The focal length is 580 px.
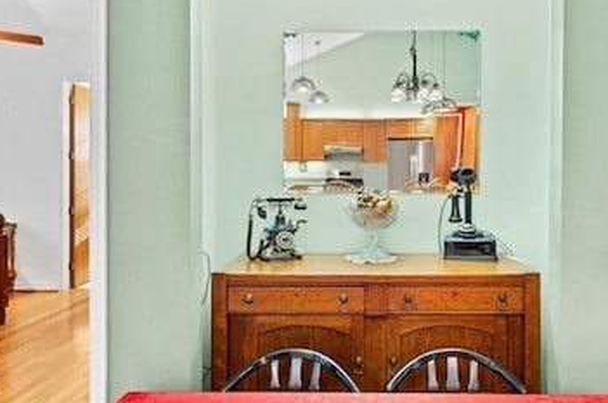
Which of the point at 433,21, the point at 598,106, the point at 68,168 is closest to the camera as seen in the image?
the point at 598,106

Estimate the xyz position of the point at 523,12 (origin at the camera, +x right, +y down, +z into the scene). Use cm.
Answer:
(107, -92, 264)

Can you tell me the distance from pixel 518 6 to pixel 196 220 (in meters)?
1.84

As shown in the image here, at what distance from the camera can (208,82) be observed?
2.82 metres

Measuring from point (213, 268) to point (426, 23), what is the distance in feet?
5.08

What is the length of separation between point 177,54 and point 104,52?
0.23m

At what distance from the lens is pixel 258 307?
2.32 meters

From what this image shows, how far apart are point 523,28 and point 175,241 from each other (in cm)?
189

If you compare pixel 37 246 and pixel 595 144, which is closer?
pixel 595 144

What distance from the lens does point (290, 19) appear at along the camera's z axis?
2816mm

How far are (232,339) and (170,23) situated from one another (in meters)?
1.20

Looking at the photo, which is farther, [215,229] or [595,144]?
[215,229]

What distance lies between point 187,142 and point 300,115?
101cm

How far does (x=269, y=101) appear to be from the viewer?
2876 millimetres

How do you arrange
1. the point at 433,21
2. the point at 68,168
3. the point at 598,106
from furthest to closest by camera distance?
the point at 68,168 → the point at 433,21 → the point at 598,106

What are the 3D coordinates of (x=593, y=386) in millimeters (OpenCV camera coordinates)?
(972, 622, 1864)

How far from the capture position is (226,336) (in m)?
2.32

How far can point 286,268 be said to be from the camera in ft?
8.03

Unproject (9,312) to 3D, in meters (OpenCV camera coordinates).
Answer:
(-2.73, 1.03, 5.91)

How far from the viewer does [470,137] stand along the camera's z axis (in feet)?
9.02

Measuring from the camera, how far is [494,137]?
272cm

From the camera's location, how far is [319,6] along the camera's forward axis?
110 inches
